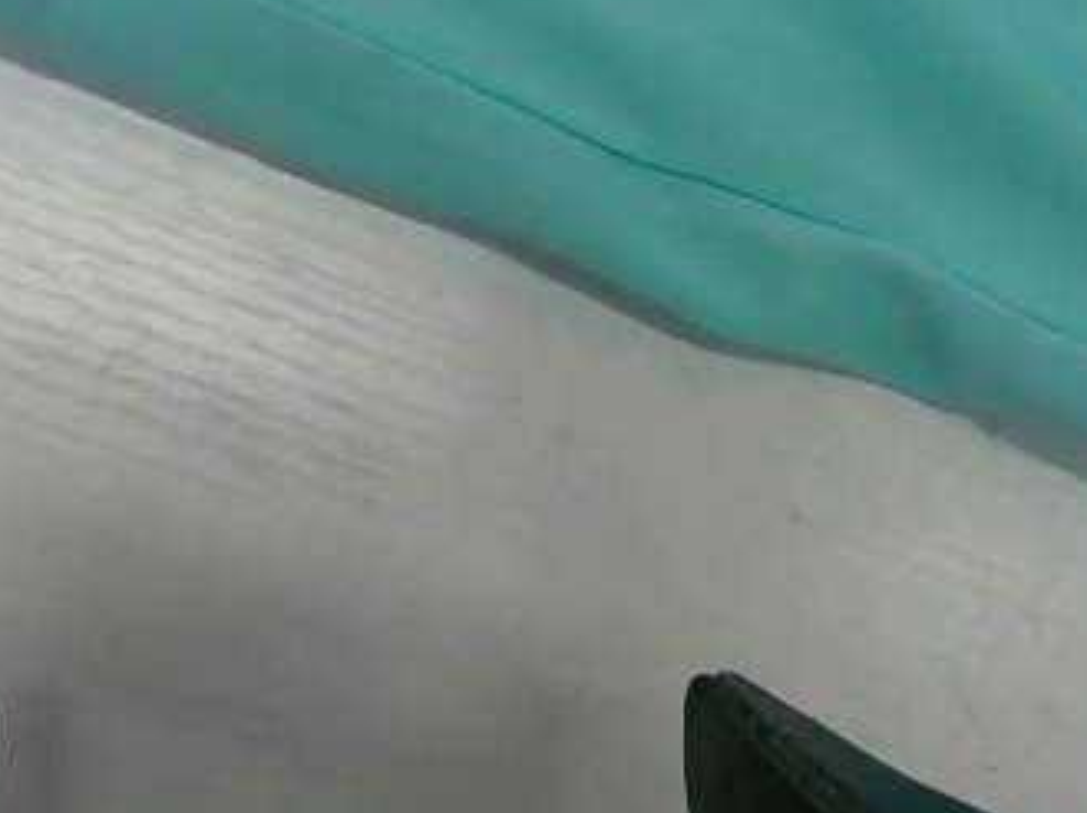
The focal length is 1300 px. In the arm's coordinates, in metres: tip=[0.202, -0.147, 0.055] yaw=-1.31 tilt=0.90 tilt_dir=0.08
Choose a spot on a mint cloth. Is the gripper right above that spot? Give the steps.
Mint cloth: pixel (996, 74)
Spot straight below the gripper: (291, 659)
Gap right in the picture ≈ 0.104 m
Gap up in the picture ≈ 0.089 m
Picture right, in the arm's axes = (cos(yaw), sin(yaw)) = (cos(-1.31), sin(-1.31)) = (0.258, -0.966)
Picture up, in the arm's axes = (-sin(yaw), cos(yaw)) = (0.966, 0.258)
Move = gap right * picture right + gap up * picture up = 0.104 * (0.258, -0.966) + 0.089 * (0.966, 0.258) = (0.113, -0.078) m
Target = tip + move = (0.202, -0.147) + (0.113, -0.078) = (0.315, -0.225) m
Length of the move = sqrt(0.113^2 + (-0.078)^2) = 0.137 m
Lined up (within 0.02 m)? 0.137 >= 0.02, so no
